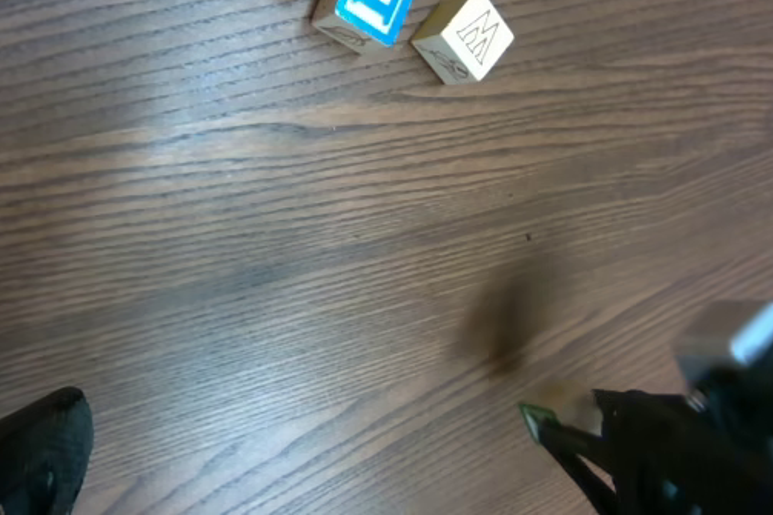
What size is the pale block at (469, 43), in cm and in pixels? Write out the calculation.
Physical size ≈ 4.0 cm
Opposite edges: (435, 8), (492, 66)
Apparent size = sqrt((492 - 435)^2 + (66 - 8)^2) = 81 px
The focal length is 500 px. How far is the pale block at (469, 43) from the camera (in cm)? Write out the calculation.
Distance = focal length * physical size / apparent size = 500 * 4.0 / 81 = 24.7 cm
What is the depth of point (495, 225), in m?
0.294
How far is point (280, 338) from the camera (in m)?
0.257
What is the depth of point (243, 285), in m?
0.243
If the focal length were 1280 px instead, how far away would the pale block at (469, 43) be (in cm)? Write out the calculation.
Distance = focal length * physical size / apparent size = 1280 * 4.0 / 81 = 63.2 cm
